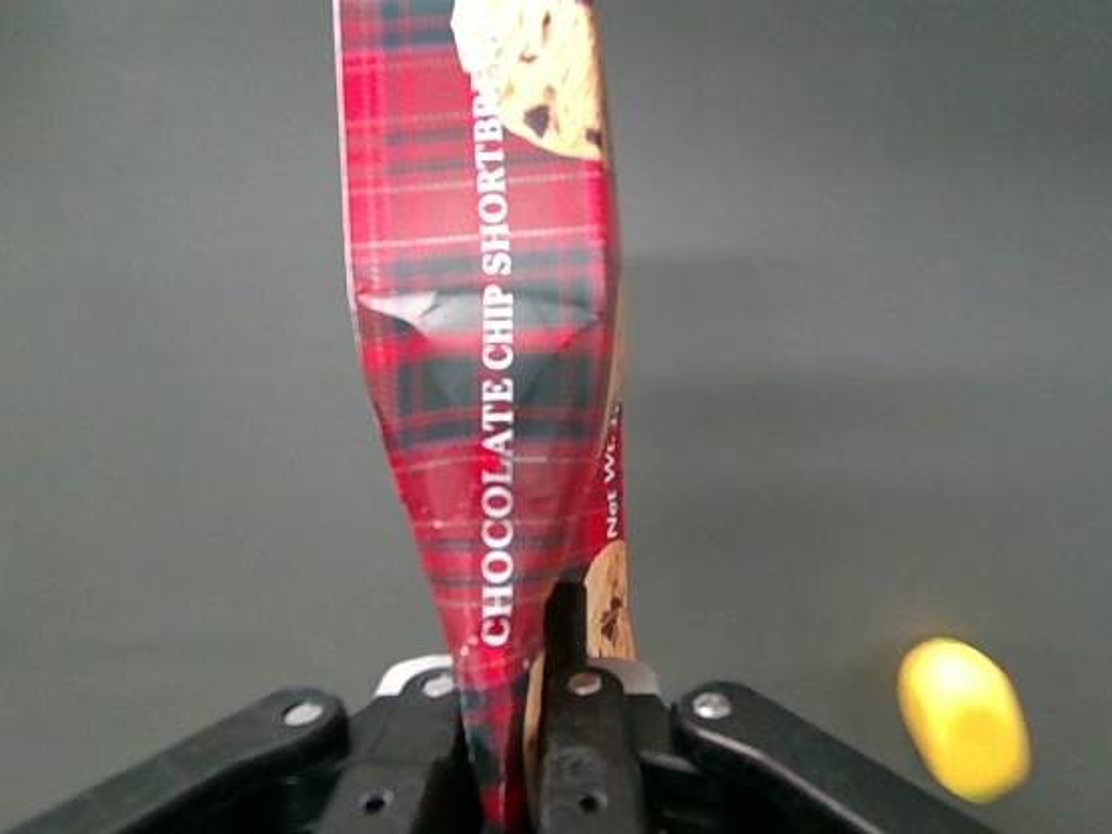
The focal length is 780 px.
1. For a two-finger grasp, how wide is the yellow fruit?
It's about 6.2 cm across.
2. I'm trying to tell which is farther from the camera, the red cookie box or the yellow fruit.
The yellow fruit, it's more distant.
